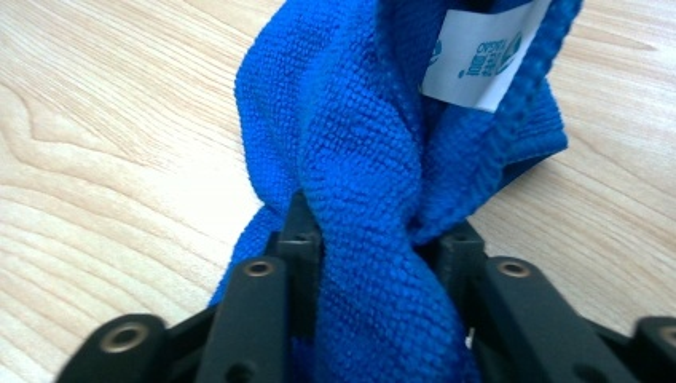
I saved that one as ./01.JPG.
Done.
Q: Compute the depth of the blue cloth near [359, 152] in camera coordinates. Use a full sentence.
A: Relative to the camera, the blue cloth near [359, 152] sits at a depth of 7.9 cm.
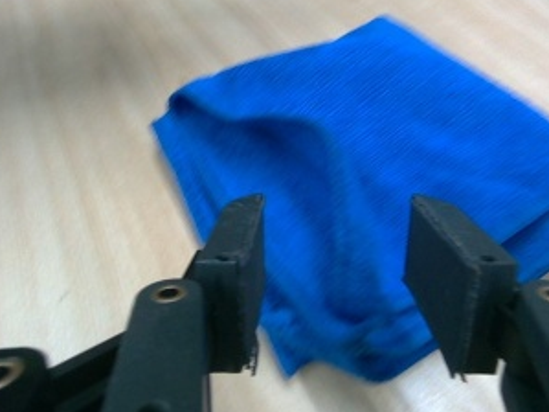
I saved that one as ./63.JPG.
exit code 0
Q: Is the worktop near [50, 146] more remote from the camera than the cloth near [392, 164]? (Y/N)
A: Y
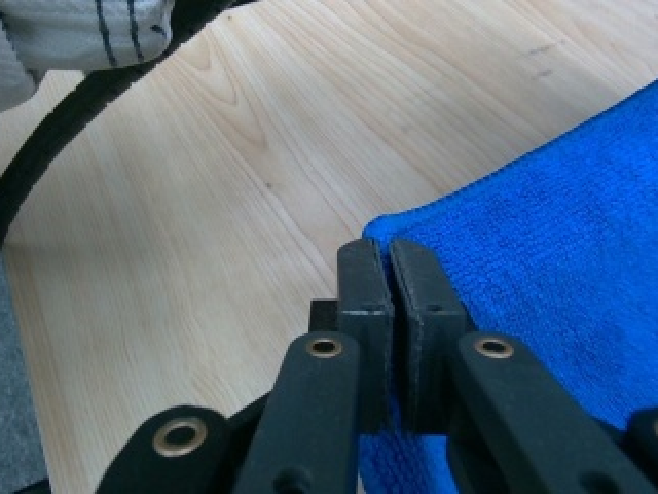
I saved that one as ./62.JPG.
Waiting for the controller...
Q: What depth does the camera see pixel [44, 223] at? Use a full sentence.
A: As far as I can tell, pixel [44, 223] is 20.9 cm from the camera.
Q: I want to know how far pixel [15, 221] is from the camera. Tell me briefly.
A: In camera coordinates, pixel [15, 221] has a depth of 21.0 cm.
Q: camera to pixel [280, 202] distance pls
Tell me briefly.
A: Pixel [280, 202] sits 21.2 cm from the camera.
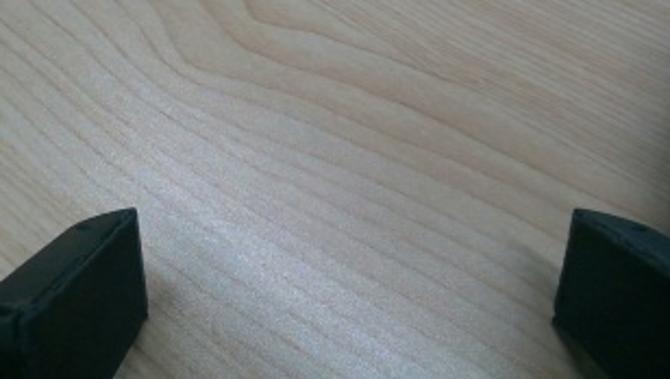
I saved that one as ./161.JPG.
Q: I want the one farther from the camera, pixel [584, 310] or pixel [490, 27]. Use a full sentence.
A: When pixel [584, 310] and pixel [490, 27] are compared by camera distance, the farther is pixel [490, 27].
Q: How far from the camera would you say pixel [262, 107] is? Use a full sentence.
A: From where the picture was taken, pixel [262, 107] is about 12.4 cm away.
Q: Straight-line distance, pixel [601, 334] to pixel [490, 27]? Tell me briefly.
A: The estimated distance from pixel [490, 27] to pixel [601, 334] is 9.5 cm.
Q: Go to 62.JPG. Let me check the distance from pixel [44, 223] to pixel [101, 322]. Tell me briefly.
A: The distance of pixel [44, 223] from pixel [101, 322] is about 6.5 cm.
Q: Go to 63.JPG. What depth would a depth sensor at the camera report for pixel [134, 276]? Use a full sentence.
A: Relative to the camera, pixel [134, 276] sits at a depth of 17.3 cm.
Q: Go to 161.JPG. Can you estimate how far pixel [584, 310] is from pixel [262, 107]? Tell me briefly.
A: The 3D distance between pixel [262, 107] and pixel [584, 310] comes to 8.5 cm.
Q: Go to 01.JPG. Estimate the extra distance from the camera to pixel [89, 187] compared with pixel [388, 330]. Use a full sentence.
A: The distance from the camera to pixel [89, 187] exceeds that to pixel [388, 330] by 6.9 cm.
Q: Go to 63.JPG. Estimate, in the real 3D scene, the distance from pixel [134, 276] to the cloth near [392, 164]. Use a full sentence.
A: The distance of pixel [134, 276] from the cloth near [392, 164] is about 11.9 cm.
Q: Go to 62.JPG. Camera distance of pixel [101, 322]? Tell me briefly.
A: From the lens, pixel [101, 322] is about 17.9 cm away.
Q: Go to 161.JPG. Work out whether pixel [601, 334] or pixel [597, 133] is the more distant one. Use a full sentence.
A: Out of pixel [601, 334] and pixel [597, 133], the one further from the camera is pixel [597, 133].
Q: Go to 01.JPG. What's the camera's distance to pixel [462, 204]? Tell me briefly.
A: Pixel [462, 204] has a depth from the camera of 7.8 cm.
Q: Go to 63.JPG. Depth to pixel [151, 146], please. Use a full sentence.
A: Seen from the camera, pixel [151, 146] lies at a depth of 21.7 cm.
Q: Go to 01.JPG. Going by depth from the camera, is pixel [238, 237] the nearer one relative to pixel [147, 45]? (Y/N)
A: Y
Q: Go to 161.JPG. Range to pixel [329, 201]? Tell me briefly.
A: The camera sees pixel [329, 201] at a depth of 11.1 cm.
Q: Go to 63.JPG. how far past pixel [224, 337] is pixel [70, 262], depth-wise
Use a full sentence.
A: Along the depth axis, pixel [70, 262] lies beyond pixel [224, 337] by 11.1 cm.
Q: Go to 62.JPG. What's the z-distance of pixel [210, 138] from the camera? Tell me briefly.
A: The distance from the camera to pixel [210, 138] is 23.9 cm.
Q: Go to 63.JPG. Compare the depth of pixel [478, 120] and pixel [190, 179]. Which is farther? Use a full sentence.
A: Between pixel [190, 179] and pixel [478, 120], the one that lies farther from the camera is pixel [190, 179].
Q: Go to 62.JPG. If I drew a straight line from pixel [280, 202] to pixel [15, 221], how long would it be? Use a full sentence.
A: The real-world distance between pixel [280, 202] and pixel [15, 221] is approximately 12.3 cm.
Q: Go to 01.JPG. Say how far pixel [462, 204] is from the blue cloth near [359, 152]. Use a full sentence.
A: As the crow flies, pixel [462, 204] to the blue cloth near [359, 152] is 2.6 cm.
